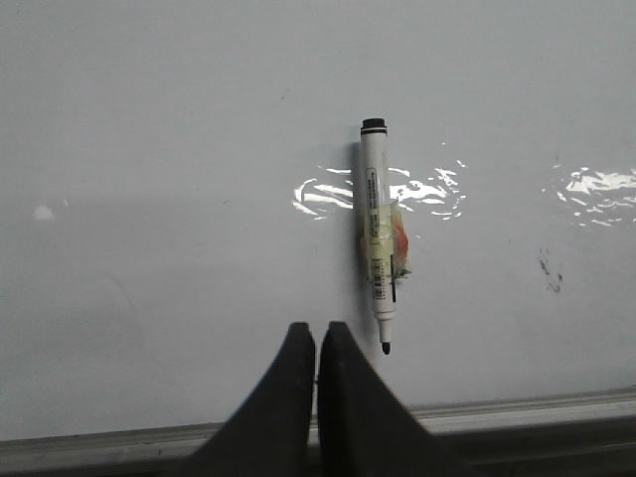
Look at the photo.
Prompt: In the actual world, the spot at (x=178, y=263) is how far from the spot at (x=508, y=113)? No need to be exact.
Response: 9 inches

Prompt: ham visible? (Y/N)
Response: N

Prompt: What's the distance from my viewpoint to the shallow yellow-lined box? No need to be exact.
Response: shallow yellow-lined box not visible

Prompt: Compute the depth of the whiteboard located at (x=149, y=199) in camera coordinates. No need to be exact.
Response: 11 inches

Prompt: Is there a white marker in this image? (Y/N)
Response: Y

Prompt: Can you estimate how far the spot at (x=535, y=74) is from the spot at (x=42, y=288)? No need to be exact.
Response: 13 inches

